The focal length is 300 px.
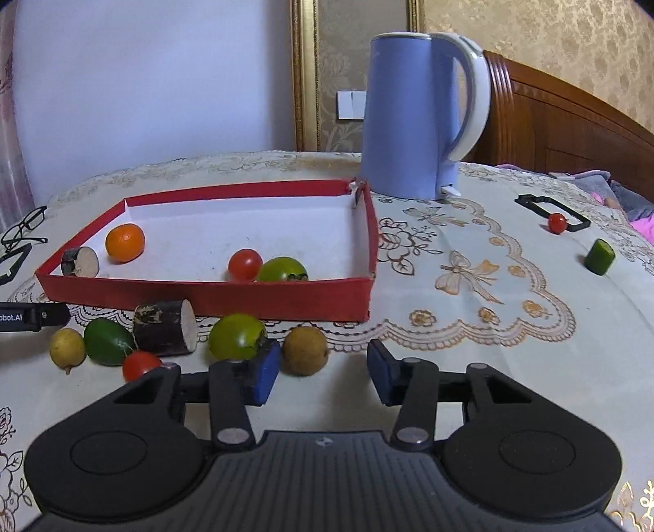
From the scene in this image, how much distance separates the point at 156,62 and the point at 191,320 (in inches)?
40.51

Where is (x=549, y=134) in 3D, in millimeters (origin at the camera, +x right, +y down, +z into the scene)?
(844, -522, 819)

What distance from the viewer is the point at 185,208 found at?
1.143ft

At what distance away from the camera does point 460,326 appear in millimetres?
190

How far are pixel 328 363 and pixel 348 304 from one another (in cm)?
3.9

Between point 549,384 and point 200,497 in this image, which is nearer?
point 200,497

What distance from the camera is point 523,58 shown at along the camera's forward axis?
751 millimetres

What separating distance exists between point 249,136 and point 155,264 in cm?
79.4

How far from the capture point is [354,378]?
0.16m

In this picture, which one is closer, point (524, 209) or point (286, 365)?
point (286, 365)

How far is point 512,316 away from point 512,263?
8.2 centimetres

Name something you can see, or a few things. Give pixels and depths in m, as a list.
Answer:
- blue kettle (413, 119): 0.336 m
- brown fruit (305, 350): 0.152 m
- dark green fruit (107, 341): 0.153 m
- red cherry tomato (244, 265): 0.226 m
- red tray (213, 301): 0.191 m
- yellow fruit (68, 348): 0.147 m

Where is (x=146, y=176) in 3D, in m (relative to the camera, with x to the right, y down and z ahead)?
(-0.383, -0.211, 0.559)

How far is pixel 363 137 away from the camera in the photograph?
0.41 m

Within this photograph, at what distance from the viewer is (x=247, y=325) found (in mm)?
157

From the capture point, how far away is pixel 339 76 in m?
0.76

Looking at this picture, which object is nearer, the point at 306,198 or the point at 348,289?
the point at 348,289

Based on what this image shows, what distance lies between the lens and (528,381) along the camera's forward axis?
145 mm
